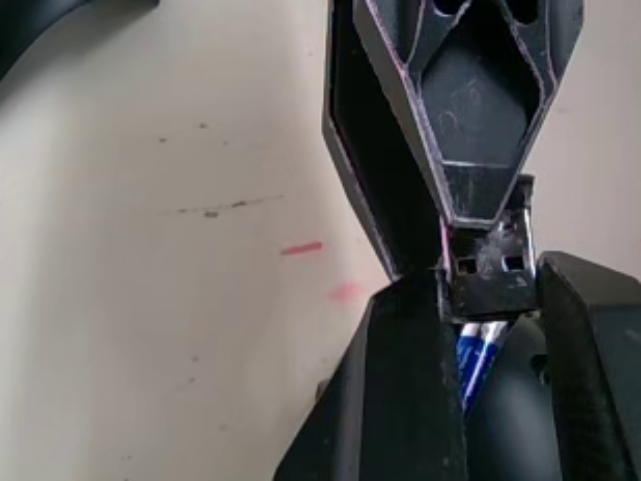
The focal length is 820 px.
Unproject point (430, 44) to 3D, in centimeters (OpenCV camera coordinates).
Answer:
(1.3, -2.2, 9.2)

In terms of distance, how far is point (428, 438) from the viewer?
66mm

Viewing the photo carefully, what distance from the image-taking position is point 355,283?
218 millimetres

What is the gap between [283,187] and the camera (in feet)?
0.80

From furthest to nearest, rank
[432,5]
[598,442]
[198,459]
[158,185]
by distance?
[158,185] → [198,459] → [432,5] → [598,442]

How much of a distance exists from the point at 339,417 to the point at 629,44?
0.22 m

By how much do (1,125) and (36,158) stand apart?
0.03 metres

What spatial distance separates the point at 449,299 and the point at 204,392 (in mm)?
130

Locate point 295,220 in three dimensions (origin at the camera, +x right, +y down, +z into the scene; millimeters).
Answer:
(-6, -5, 236)

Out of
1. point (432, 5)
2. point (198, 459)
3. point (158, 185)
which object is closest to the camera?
point (432, 5)

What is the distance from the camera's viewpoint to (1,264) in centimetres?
25.2

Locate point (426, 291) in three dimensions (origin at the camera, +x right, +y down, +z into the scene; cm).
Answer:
(1.1, 0.5, 8.5)

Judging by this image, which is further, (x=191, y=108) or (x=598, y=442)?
(x=191, y=108)

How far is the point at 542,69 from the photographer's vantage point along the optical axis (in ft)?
0.31

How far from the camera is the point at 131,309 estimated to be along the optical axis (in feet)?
0.75

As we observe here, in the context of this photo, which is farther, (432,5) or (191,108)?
(191,108)

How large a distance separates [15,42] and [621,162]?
0.21 meters

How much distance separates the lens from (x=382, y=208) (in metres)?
0.14

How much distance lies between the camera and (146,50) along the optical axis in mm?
302

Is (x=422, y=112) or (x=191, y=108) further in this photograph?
(x=191, y=108)

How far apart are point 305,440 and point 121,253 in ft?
0.59

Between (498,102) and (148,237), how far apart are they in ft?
0.55

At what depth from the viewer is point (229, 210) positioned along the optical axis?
0.24 meters
